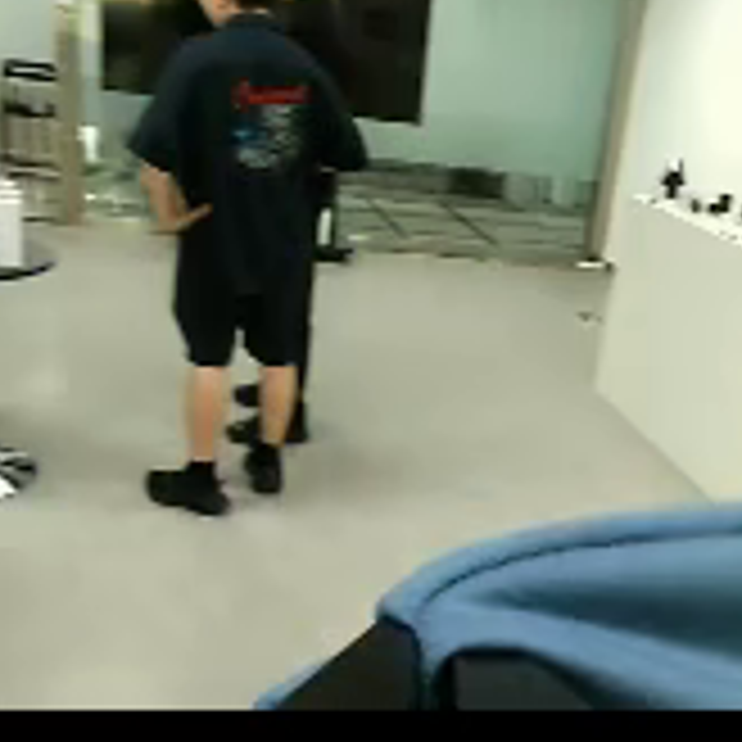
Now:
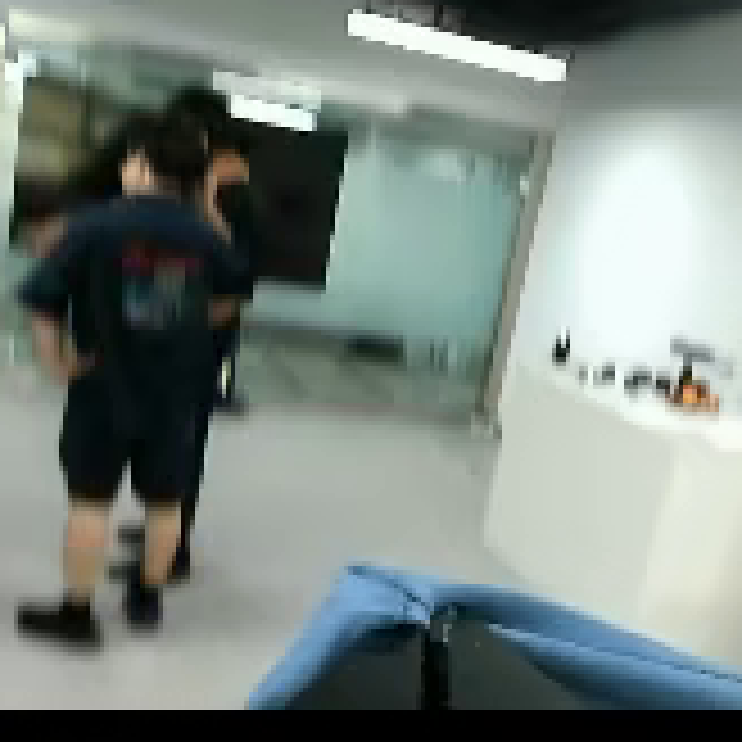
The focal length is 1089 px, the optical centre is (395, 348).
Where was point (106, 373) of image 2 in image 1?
[212, 223]
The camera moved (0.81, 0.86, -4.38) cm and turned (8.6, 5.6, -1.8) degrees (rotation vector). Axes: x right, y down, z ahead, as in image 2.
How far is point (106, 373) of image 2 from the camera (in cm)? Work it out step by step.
Match in image 1: (212, 223)
Lens distortion: small
Corrected for the turn = (212, 223) rotated by (-8.6, -5.6, 1.8) degrees = (103, 379)
Parallax in y = 379 − 373 = 6 px, too small to triangulate
Depth ≈ 197.7 cm
